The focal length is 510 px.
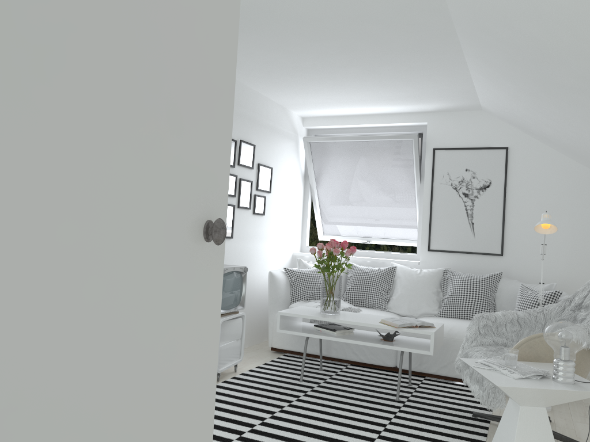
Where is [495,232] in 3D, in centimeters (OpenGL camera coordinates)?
(197, -11, -502)

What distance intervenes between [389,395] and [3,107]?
3.63 meters

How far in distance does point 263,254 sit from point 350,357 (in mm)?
1377

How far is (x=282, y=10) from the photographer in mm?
3116

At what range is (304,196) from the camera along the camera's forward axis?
6054 millimetres

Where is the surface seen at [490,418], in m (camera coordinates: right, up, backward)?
(1.25, -1.26, -3.27)

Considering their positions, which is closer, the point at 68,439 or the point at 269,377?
the point at 68,439

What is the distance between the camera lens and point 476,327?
3.39 m

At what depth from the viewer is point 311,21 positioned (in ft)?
10.6

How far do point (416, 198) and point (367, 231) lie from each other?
74cm

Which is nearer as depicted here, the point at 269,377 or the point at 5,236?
the point at 5,236

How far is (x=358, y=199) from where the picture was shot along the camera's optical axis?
592cm

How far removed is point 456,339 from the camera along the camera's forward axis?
4.12 m

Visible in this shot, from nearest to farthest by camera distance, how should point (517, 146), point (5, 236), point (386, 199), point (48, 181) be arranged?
point (5, 236) → point (48, 181) → point (517, 146) → point (386, 199)

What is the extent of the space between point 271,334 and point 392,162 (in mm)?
2249

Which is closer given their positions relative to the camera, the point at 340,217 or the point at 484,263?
the point at 484,263

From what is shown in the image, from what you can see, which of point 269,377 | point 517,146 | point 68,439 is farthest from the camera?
point 517,146

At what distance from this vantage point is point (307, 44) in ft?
11.9

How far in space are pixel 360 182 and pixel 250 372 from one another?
8.62 feet

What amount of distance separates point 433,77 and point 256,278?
98.0 inches

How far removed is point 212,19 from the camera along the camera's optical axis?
2.50ft

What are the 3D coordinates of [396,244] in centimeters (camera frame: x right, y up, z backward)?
(119, -27, -596)

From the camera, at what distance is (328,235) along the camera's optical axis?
6316 millimetres
